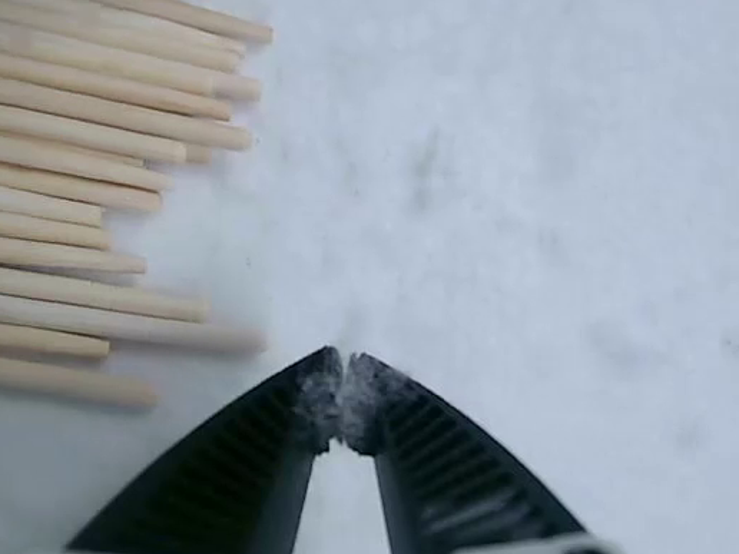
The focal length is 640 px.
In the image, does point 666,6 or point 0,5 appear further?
point 666,6

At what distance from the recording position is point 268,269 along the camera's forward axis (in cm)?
16.5

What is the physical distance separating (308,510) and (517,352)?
6.9 cm

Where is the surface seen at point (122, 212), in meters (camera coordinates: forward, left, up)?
(0.159, 0.060, 0.016)

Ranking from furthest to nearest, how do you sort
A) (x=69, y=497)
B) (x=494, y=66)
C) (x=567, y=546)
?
(x=494, y=66) > (x=69, y=497) > (x=567, y=546)

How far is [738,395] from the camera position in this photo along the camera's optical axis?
19.1 cm

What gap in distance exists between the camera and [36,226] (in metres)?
0.15

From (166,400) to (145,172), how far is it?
5.5 centimetres

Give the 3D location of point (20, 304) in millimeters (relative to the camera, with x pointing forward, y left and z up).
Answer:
(145, 76, -6)

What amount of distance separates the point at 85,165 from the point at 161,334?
44 mm

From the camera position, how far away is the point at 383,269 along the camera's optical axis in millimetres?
173

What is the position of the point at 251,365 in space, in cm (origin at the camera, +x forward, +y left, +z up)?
(15.8, 2.9, -2.2)

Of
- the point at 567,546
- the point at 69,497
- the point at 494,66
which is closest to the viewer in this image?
the point at 567,546

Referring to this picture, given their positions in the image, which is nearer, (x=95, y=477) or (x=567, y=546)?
(x=567, y=546)

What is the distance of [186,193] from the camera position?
0.538 ft

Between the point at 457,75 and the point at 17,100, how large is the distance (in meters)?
0.12

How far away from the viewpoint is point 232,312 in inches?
6.29

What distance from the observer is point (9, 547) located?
136 millimetres

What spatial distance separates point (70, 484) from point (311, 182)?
9.1cm

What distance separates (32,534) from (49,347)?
0.04 m

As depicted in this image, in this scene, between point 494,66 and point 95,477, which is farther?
point 494,66

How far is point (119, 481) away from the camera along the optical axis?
14.5 centimetres

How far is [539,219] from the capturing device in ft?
0.62
